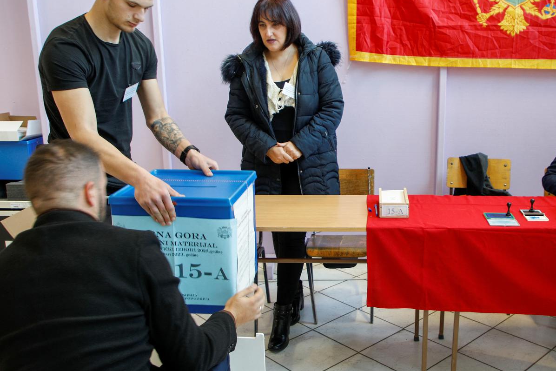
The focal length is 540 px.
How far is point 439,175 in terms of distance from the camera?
3.53 metres

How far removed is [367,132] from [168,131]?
1.76 meters

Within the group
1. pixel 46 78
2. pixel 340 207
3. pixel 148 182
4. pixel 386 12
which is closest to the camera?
pixel 148 182

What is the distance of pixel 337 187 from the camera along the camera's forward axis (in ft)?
9.40

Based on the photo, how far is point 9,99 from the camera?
384 centimetres

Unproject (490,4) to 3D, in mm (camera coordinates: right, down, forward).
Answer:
(1295, -1103, 3171)

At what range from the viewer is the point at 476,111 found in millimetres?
3419

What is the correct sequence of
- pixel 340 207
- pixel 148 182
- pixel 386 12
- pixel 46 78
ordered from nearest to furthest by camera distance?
pixel 148 182
pixel 46 78
pixel 340 207
pixel 386 12

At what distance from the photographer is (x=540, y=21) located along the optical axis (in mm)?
3147

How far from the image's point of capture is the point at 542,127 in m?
3.38

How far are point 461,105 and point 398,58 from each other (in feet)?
1.74

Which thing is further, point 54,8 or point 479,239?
point 54,8

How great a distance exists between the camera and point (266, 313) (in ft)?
10.0

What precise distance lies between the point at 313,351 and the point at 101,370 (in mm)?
1740

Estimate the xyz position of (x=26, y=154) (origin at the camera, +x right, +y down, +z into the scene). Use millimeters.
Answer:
(-1610, -202, 3588)

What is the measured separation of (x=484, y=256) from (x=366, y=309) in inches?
43.0

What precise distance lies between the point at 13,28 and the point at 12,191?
1.10 m

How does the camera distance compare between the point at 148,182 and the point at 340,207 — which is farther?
the point at 340,207

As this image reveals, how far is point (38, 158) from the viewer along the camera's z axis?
1.16 metres

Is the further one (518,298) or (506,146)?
(506,146)

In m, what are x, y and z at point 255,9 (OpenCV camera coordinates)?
(-0.11, -0.88, 2.67)

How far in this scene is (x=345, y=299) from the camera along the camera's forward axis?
3182 mm

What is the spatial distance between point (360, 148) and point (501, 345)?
4.96 ft
